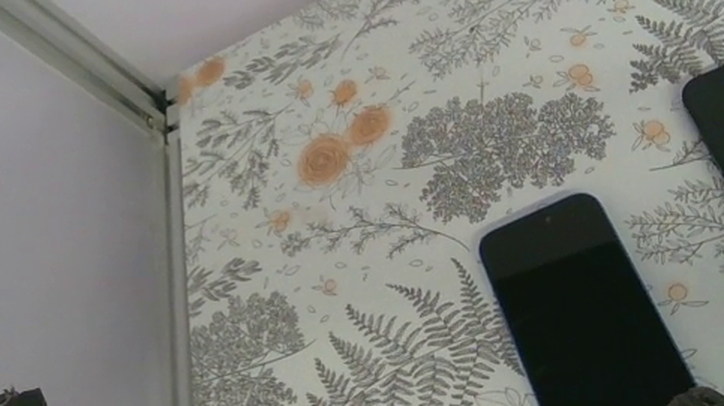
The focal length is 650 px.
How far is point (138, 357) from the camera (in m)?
0.480
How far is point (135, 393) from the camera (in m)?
0.463
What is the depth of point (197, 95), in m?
0.551
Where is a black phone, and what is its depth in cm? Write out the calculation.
Pixel: (601, 358)
Edge pixels: (528, 375), (662, 322)
Size in the image = sqrt((662 - 528)^2 + (375 - 322)^2) = 144 px
Actual size: about 6.9 cm
Depth = focal length * actual size / size in the image = 650 * 6.9 / 144 = 31.1 cm
